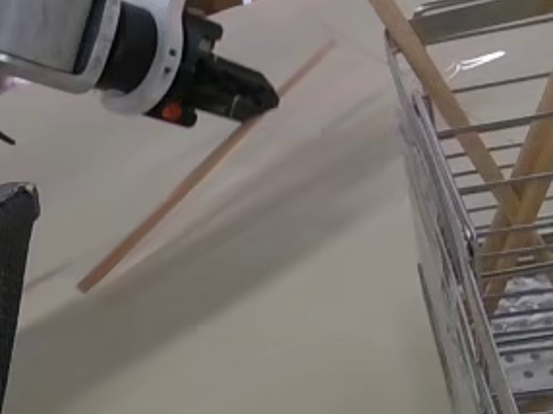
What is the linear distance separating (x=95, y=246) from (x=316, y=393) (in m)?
0.183

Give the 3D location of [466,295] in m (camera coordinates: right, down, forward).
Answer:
(0.043, 0.020, 0.182)

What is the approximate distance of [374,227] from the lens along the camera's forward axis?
16.99 inches

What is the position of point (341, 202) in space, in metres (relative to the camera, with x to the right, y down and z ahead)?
(0.037, -0.003, 0.455)

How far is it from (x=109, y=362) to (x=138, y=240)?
9.6 cm

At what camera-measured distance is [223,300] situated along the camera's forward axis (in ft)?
1.333

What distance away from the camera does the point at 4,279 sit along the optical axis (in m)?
0.085

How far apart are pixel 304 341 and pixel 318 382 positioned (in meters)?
0.026

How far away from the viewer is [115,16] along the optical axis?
36.5 cm

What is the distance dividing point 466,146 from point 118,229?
0.255 meters

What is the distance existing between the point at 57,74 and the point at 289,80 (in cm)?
25.9

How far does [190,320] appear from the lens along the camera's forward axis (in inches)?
15.66

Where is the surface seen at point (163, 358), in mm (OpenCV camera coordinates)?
(-57, 75, 380)

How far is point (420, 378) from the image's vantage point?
342 millimetres

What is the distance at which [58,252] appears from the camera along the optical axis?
18.33 inches

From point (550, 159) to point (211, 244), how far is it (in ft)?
0.693

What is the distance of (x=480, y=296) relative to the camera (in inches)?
6.69

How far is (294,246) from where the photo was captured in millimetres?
431
